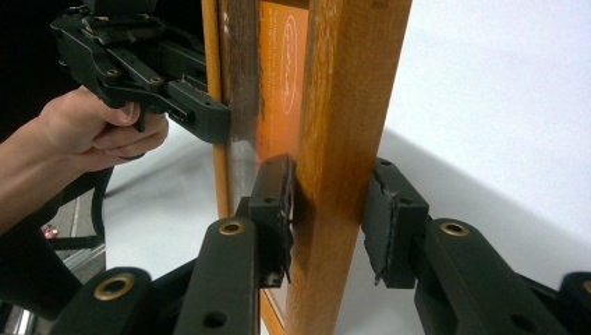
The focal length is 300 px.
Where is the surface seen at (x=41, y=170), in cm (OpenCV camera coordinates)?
(-21.4, 0.3, 25.3)

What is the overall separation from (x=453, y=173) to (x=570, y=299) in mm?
159

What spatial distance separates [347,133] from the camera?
0.076 m

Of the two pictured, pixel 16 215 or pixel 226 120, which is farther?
pixel 16 215

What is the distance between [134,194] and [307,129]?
29.8 cm

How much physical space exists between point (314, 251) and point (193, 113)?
0.110 meters

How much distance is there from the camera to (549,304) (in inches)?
2.26

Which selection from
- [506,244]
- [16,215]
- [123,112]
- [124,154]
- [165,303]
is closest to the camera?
[165,303]

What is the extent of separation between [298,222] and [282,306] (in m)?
0.056

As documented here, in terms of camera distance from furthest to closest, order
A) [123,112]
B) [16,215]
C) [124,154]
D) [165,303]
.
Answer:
[16,215] > [124,154] > [123,112] > [165,303]

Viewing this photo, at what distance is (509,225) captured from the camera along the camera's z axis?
0.546 feet

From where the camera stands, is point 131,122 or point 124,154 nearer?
point 131,122

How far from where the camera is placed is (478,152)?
205 mm

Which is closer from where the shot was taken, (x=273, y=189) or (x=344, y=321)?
(x=273, y=189)

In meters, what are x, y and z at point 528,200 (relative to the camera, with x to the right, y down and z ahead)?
(0.134, 0.019, 0.172)

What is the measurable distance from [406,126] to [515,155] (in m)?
0.078

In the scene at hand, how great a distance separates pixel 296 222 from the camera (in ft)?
0.298

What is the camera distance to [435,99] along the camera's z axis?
0.841 ft

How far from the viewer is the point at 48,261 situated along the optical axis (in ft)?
1.267

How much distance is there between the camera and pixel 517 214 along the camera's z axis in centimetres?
16.9

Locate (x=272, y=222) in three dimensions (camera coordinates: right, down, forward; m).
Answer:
(-0.005, 0.013, 0.073)

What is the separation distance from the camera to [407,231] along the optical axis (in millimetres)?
74

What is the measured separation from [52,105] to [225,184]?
14.6 centimetres
